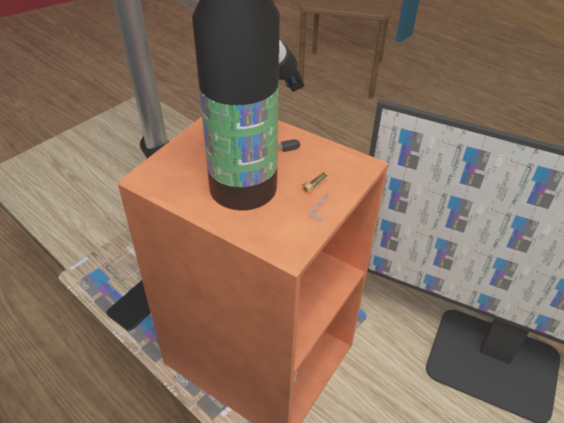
The bolt @ x=313, y=183 lies at roughly 70.9 cm from the camera.
The distance between the lens and the monitor @ x=505, y=251 is 86.7 cm.
Comparing how far the plug @ x=289, y=145 and the spot at pixel x=352, y=319 are from the camera, the nearer is the plug @ x=289, y=145.
The spot at pixel x=347, y=16 appears at a camera distance of 265.2 cm.
The estimated depth of the spot at pixel x=453, y=229 from the camera is 88.5 cm.
The photo places the spot at pixel x=111, y=315 at a depth of 110.3 cm.
The z-distance from the camera to the spot at pixel x=423, y=290 is 100.7 cm.
